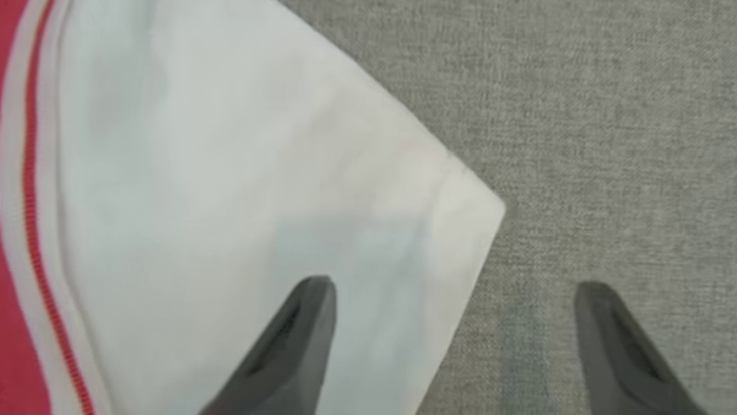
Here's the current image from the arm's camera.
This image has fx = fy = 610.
Is it more than 19 cm from the camera to the point at column 657, row 122?
a: Yes
b: No
b: No
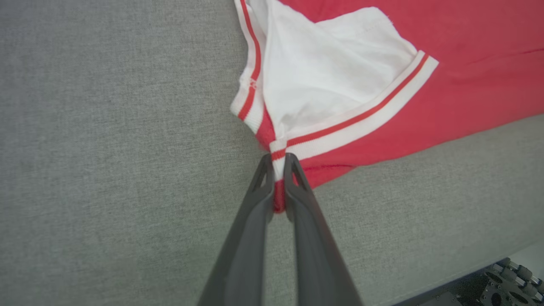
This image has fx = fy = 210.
Is it more than 5.6 cm from the camera to the point at column 274, row 268?
a: No
b: Yes
b: Yes
